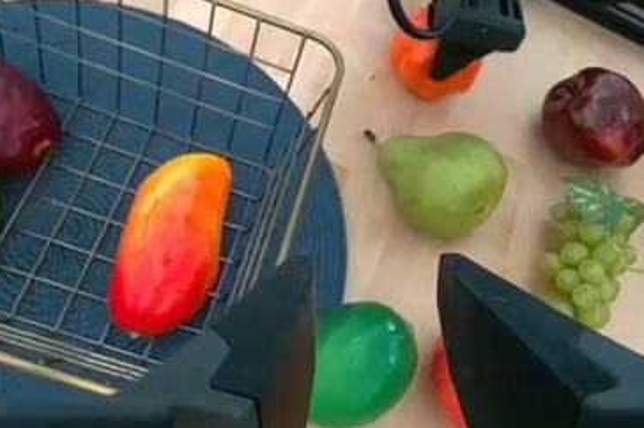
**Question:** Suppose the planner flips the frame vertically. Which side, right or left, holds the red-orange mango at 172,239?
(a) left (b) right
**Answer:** a

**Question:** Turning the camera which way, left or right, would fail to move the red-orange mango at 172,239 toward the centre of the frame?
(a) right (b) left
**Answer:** a

